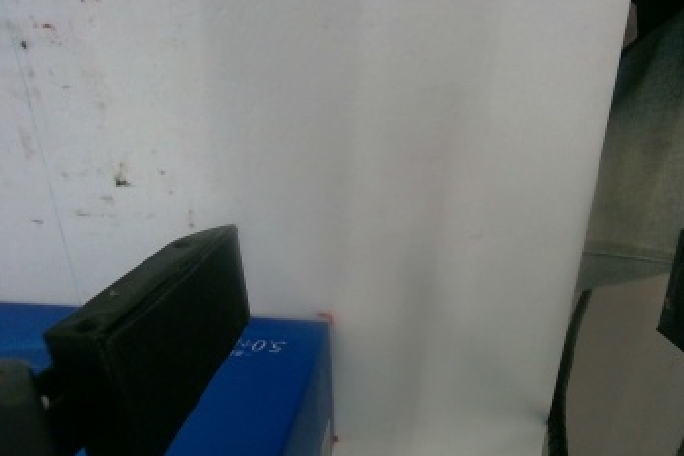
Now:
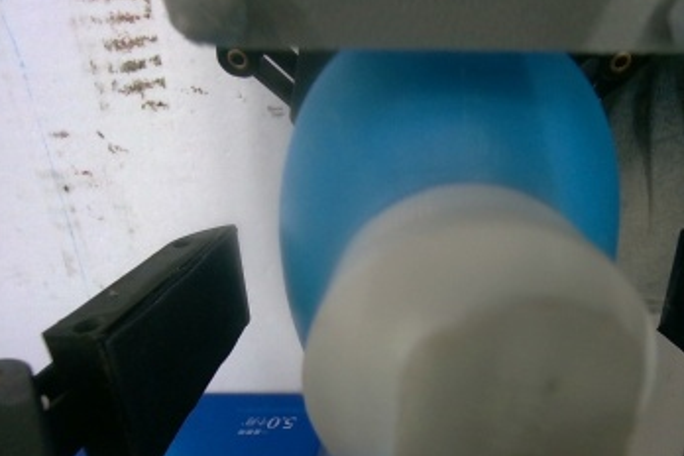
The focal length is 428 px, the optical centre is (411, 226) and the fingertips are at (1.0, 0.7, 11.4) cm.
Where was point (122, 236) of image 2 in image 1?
[91, 112]
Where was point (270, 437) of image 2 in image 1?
[253, 360]
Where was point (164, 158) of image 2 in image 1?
[144, 13]
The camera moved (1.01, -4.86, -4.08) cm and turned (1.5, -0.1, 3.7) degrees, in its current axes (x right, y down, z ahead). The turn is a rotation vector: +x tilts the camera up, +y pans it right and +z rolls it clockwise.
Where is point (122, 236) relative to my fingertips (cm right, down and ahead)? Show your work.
In image 1: (91, 112)
Lens distortion: small
Without the rotation = (91, 112) rotated by (-1.5, 0.1, -3.7) degrees = (88, 145)
Disparity in y = 145 - 236 = -91 px
Pixels from centre = 145 - 226 = -81 px
Depth = (focal length * move down - pixels from centre * move ahead) / disparity = (428 * (-4.86) - (-81) * (-4.08)) / (-91) = (-2080.08 - 330.48) / (-91) = -2410.56 / (-91) = 26.5 cm
Right of the camera: about -18.1 cm
Down from the camera: about 0.7 cm
Offset = (right, down, depth) - fingertips = (-18.1, 0.7, 26.5) - (1.0, 0.7, 11.4) = (-19.1, 0.0, 15.1) cm
Between the fingers? no
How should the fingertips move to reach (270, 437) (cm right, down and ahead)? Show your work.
In image 1: (253, 360)
Lens distortion: small
Without the rotation = (253, 360) rotated by (-1.5, 0.1, -3.7) degrees = (262, 382)
Disparity in y = 382 - 437 = -55 px
Pixels from centre = 382 - 226 = 156 px
Depth = (focal length * move down - pixels from centre * move ahead) / disparity = (428 * (-4.86) - 156 * (-4.08)) / (-55) = (-2080.08 - (-636.48)) / (-55) = -1443.6 / (-55) = 26.2 cm
Right of the camera = (x - centre x) * depth / focal length = (270 - 411) * 26.2 / 428 = -8.6 cm
Down from the camera = (y - centre y) * depth / focal length = (437 - 226) * 26.2 / 428 = 12.9 cm
Offset = (right, down, depth) - fingertips = (-8.6, 12.9, 26.2) - (1.0, 0.7, 11.4) = (-9.6, 12.2, 14.8) cm
Between the fingers? no
